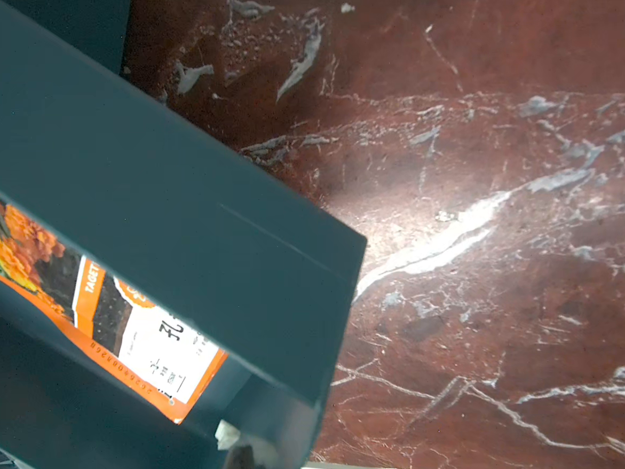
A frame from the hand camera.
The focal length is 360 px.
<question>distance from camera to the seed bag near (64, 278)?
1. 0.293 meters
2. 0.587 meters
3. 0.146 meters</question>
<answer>3</answer>
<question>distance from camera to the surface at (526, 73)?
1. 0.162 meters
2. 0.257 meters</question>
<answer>1</answer>
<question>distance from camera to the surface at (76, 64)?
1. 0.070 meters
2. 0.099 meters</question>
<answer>2</answer>
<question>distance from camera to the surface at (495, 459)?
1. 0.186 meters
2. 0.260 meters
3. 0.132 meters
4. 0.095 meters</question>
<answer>2</answer>
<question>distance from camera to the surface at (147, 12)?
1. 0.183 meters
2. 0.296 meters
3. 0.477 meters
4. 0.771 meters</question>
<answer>1</answer>
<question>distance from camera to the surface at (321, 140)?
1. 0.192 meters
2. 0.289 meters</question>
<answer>1</answer>
